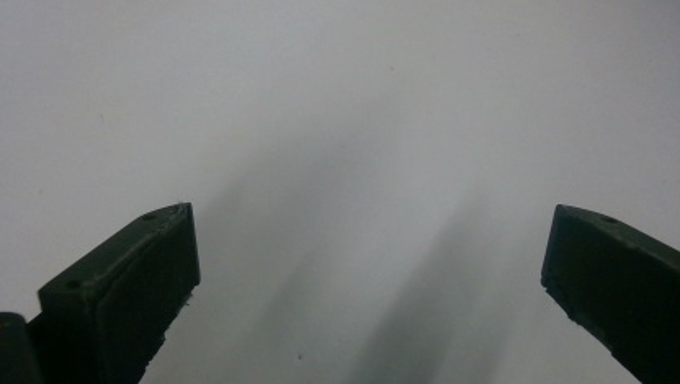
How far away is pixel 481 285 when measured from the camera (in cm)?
13.4

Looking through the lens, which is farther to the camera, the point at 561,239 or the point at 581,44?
the point at 581,44

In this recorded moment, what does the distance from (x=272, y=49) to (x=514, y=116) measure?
12.4cm

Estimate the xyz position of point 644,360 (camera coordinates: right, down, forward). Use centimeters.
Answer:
(5.9, 3.2, 6.8)

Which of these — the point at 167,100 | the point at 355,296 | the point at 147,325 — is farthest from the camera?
the point at 167,100

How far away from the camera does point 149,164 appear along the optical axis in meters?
0.154

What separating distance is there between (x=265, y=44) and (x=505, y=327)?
0.169 m

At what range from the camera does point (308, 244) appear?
0.140 m

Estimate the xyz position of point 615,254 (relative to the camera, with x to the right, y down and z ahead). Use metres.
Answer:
(0.056, 0.013, 0.072)

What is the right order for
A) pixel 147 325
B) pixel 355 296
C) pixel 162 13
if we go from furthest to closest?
pixel 162 13 > pixel 355 296 > pixel 147 325

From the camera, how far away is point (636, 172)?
0.155 m

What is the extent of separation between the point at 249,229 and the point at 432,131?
92 millimetres

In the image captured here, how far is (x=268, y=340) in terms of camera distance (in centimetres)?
12.5

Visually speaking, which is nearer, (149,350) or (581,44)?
(149,350)

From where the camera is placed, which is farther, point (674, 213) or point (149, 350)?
point (674, 213)

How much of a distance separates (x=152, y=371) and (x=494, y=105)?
0.179 meters

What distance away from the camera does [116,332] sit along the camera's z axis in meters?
0.059

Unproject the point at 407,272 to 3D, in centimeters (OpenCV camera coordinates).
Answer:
(2.6, 3.1, 13.6)

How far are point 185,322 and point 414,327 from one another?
8.2 cm

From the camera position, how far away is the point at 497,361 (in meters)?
0.123

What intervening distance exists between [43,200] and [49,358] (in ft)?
0.402

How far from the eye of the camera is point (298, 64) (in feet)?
0.585

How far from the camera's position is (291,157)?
0.156 metres
